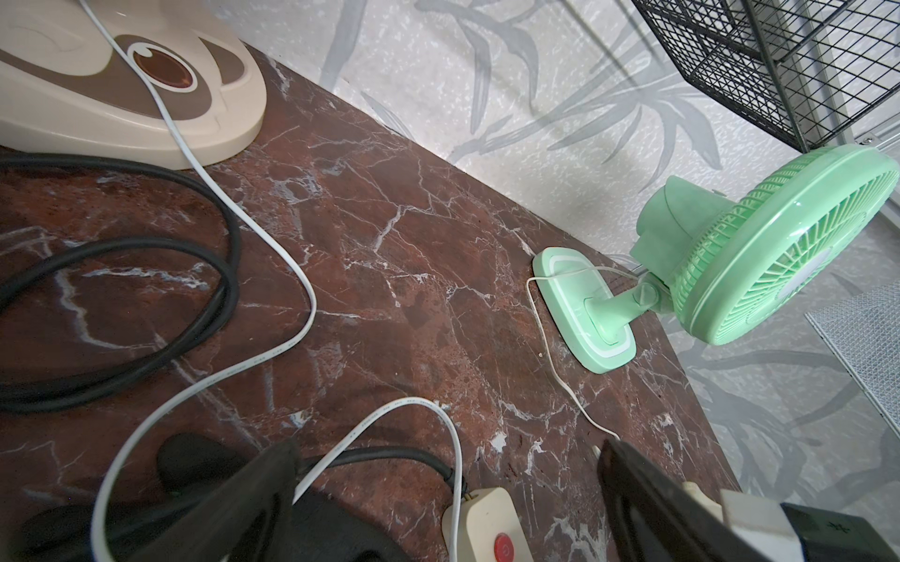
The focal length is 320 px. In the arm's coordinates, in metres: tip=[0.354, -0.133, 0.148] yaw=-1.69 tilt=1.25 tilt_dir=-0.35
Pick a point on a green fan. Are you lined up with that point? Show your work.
Green fan: at (729, 258)
Where the gripper would land if lowered straight down: (316, 508)
Gap right in the image ≈ 0.271 m
Gap up in the image ≈ 0.177 m
Image right, in the arm's axes = (cos(yaw), sin(yaw)) = (cos(-1.69), sin(-1.69)) = (-0.119, -0.993)
Image up, in the arm's axes = (-sin(yaw), cos(yaw)) = (0.993, -0.119)
Move = gap right × image right + gap up × image up = 0.271 × (-0.119, -0.993) + 0.177 × (0.993, -0.119) = (0.144, -0.290) m
New position = tip + move = (0.354, -0.133) + (0.144, -0.290) = (0.498, -0.423) m
Distance to move = √(0.144² + (-0.290)²) = 0.324 m
Lined up (within 0.02 m)? 0.324 ≥ 0.02, so no
